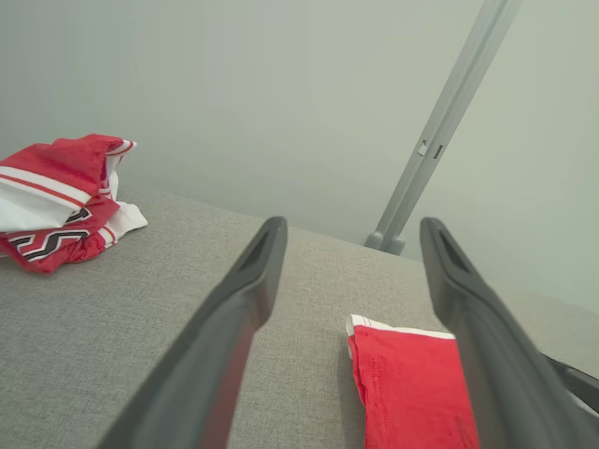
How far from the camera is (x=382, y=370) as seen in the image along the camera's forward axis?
261 mm

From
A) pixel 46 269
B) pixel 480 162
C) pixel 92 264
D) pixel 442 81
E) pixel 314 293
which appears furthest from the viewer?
pixel 480 162

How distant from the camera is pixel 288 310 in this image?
0.33 m

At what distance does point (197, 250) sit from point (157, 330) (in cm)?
11.0

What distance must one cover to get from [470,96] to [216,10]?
1.690ft

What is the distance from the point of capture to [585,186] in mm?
717

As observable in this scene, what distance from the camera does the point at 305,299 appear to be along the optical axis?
0.35m

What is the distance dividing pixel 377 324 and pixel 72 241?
0.27m

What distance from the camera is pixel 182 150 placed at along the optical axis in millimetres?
713

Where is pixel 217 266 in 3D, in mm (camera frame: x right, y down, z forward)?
(-83, 43, 359)

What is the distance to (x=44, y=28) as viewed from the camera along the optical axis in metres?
0.60

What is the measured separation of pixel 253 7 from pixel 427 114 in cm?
38.9

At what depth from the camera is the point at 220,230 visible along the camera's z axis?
16.57 inches

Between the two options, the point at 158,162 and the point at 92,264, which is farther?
the point at 158,162

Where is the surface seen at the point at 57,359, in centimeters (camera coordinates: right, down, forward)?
(-16.3, 9.1, 24.3)

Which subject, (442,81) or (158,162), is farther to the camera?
(158,162)

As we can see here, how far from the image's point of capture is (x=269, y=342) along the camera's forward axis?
296 mm

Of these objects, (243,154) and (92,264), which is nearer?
(92,264)

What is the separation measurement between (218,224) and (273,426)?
0.25 m

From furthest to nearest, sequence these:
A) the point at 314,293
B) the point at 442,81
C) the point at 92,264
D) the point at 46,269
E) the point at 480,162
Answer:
1. the point at 480,162
2. the point at 442,81
3. the point at 314,293
4. the point at 92,264
5. the point at 46,269

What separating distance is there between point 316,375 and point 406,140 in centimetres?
55.1

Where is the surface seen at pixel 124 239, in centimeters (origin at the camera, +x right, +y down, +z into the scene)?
(-17.5, 1.5, 35.7)

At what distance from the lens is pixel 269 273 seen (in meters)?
0.09
